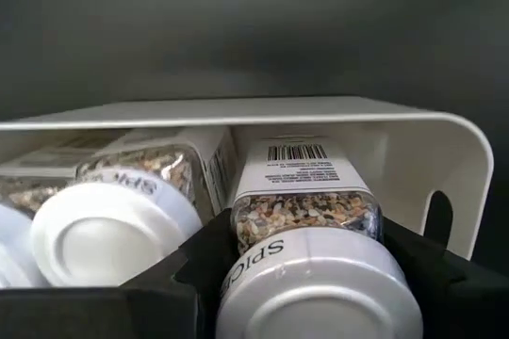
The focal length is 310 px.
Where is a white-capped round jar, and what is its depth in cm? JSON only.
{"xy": [116, 221], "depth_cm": 9.3}
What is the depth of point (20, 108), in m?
0.181
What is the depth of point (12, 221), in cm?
9.5
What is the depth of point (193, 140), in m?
0.121
